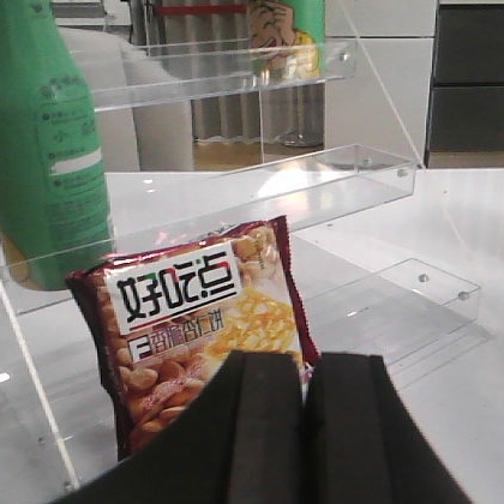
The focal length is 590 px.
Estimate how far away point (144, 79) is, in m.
0.412
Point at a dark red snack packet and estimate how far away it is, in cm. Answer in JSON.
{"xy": [198, 324], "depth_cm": 35.0}
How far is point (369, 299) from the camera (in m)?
0.555
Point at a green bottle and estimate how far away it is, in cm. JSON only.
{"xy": [35, 144], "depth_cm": 31.5}
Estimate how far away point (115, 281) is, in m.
0.321
